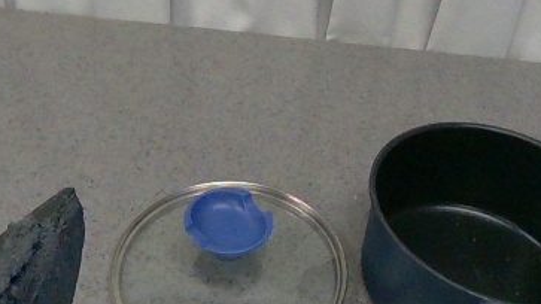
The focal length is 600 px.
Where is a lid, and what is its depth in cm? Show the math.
Pixel: (230, 279)
Edge pixels: (109, 280), (346, 280)
Size in pixels = 346 − 109 = 237 px
Actual size ≈ 16.6 cm
Depth = focal length × actual size ÷ size in pixels = 600 × 16.6 ÷ 237 = 42.0 cm
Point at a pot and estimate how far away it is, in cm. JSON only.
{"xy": [453, 294], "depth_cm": 32.5}
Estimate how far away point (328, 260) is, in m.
0.442
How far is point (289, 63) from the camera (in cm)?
68.6
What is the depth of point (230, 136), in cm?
56.6
